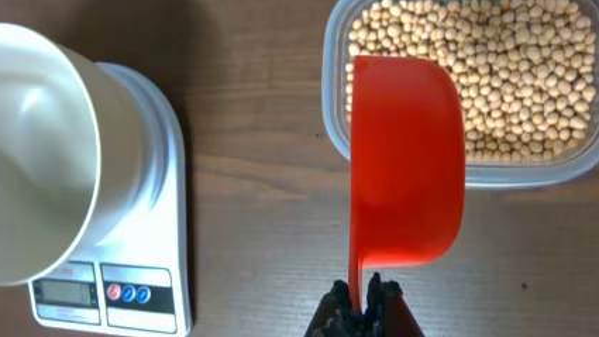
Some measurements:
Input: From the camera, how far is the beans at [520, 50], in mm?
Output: The camera is 242mm from the beans at [520, 50].
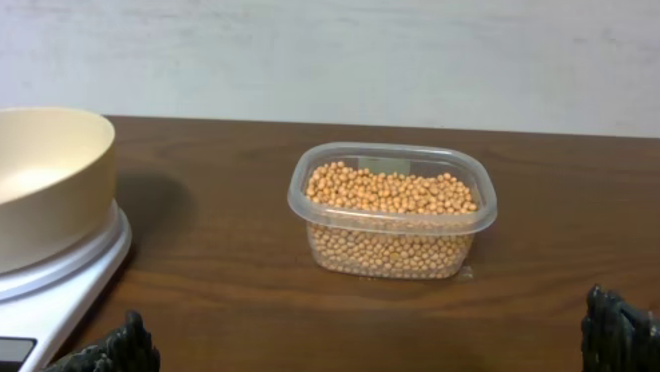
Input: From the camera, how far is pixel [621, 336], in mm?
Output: The camera is 77mm from pixel [621, 336].
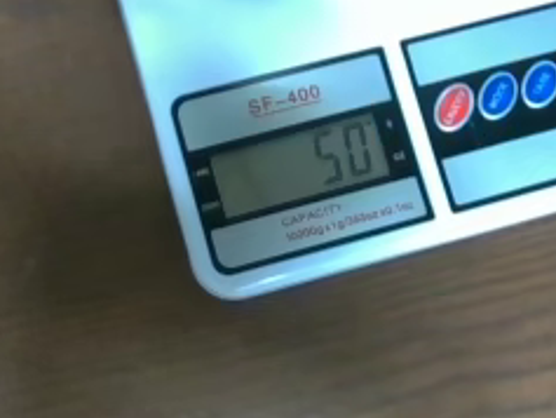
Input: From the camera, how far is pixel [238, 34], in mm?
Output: The camera is 236mm from pixel [238, 34].
